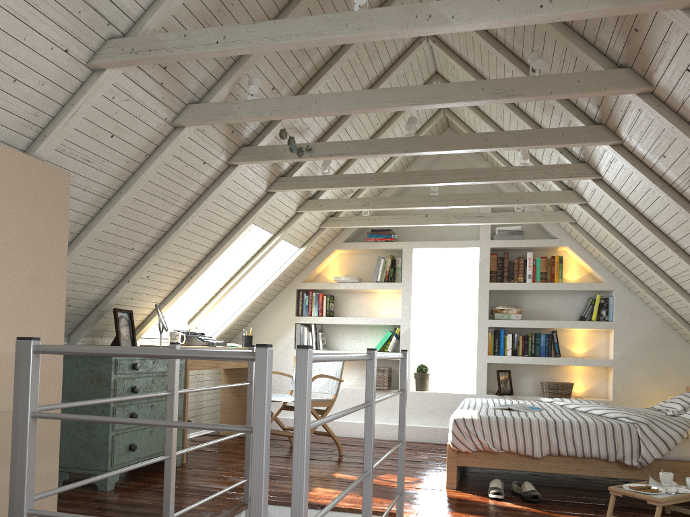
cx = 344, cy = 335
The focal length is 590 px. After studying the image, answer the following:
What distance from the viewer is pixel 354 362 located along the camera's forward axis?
581 cm

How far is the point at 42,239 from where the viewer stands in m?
2.40

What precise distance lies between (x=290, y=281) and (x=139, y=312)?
74.7 inches

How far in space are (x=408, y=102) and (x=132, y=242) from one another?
178cm

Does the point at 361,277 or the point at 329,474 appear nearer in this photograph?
the point at 329,474

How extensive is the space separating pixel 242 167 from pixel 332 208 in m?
1.13

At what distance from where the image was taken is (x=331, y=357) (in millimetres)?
1604

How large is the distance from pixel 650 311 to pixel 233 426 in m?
4.58

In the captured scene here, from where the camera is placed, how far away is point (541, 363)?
5174 mm

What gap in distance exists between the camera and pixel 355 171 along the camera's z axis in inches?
189

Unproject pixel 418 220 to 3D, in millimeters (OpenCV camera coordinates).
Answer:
(611, -961, 4949)

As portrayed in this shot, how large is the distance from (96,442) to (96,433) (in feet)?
0.16

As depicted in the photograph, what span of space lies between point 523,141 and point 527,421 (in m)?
1.54

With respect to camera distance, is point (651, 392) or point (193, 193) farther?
point (651, 392)

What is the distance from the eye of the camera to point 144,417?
3543mm

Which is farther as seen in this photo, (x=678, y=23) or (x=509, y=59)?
(x=509, y=59)

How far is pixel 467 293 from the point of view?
5.65 metres

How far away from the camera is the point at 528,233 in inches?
214

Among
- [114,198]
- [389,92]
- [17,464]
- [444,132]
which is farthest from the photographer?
[444,132]

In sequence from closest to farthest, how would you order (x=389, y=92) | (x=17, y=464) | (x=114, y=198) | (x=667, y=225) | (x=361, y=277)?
(x=17, y=464)
(x=389, y=92)
(x=114, y=198)
(x=667, y=225)
(x=361, y=277)

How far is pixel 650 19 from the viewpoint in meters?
2.00

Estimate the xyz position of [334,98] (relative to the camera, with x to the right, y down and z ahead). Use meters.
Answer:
(-0.05, -1.05, 2.64)

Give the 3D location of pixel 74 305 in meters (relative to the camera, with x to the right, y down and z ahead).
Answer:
(-1.60, -0.17, 3.50)
